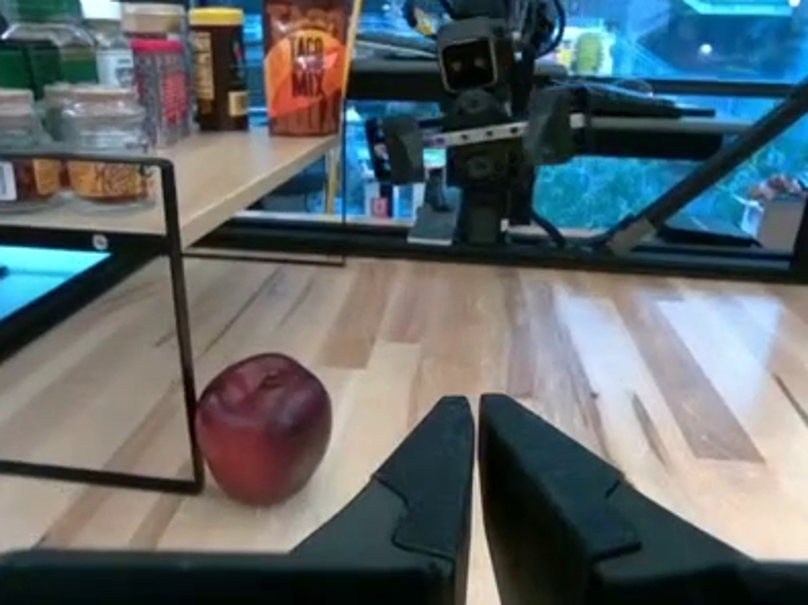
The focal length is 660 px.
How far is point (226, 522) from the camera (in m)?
0.346
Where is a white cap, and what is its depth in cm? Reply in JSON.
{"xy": [101, 9], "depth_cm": 44.5}
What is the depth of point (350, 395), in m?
0.474
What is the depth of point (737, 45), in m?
2.221
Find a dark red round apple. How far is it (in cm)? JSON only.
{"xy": [264, 403], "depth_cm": 33.1}
